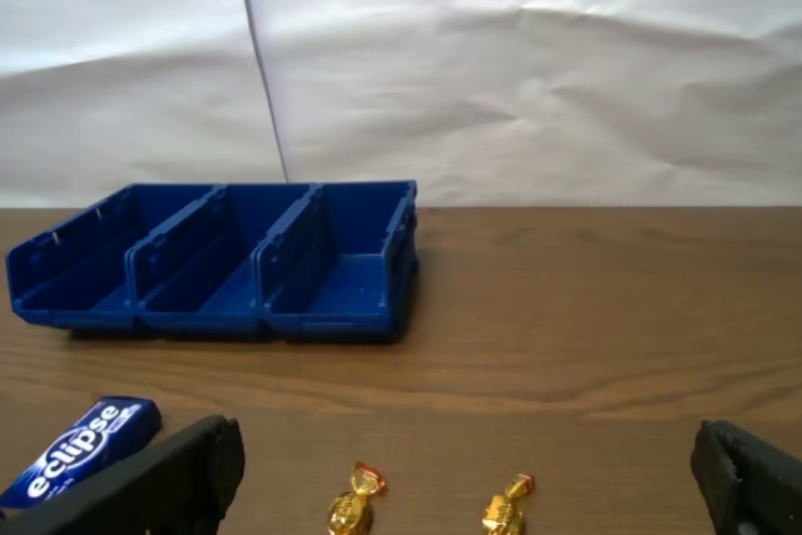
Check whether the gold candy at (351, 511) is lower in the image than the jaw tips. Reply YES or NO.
YES

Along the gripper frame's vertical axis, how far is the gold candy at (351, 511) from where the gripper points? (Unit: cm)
down: 15.7

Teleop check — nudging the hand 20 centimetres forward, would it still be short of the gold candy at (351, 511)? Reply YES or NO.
NO

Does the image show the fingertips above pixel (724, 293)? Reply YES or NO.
NO

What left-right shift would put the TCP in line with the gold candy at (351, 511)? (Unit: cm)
left: 6.6

